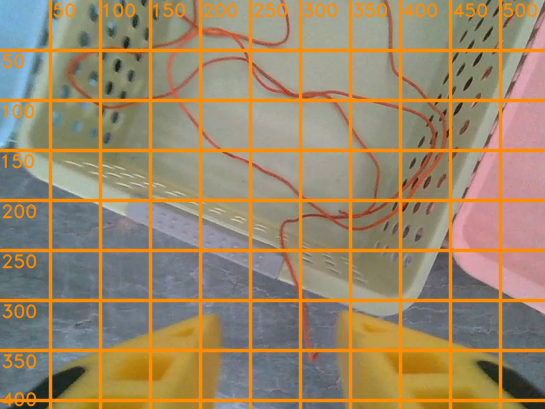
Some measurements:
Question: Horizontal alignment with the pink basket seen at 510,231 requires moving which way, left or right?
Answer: right

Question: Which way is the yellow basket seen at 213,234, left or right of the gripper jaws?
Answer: left

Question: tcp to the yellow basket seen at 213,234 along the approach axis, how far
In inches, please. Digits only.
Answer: 2.6

